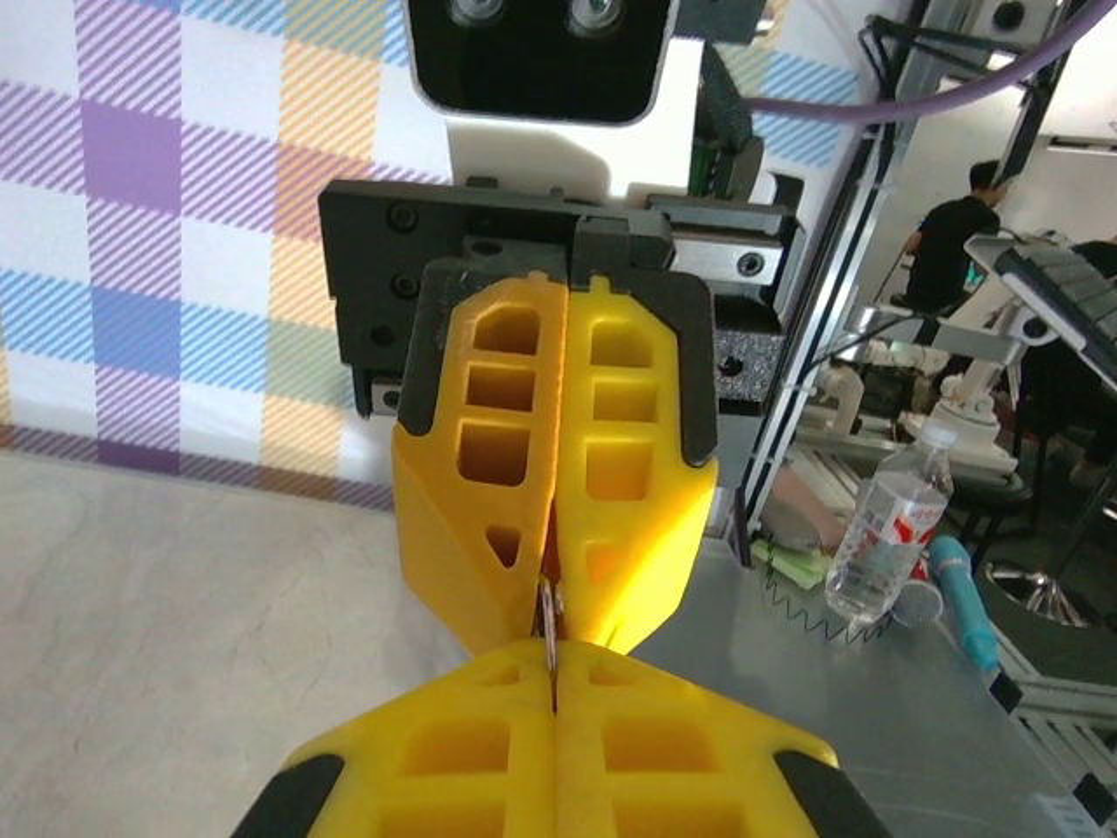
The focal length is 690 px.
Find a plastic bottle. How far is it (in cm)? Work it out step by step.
Location: (901, 505)
Opposite edges: (843, 616), (939, 424)
Size in the image = sqrt((939 - 843)^2 + (616 - 424)^2) = 215 px
Physical size ≈ 22.5 cm
Depth = focal length * physical size / size in the image = 690 * 22.5 / 215 = 72.2 cm
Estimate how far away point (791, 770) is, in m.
0.061
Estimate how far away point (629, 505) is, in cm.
10.0
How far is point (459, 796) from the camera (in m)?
0.059
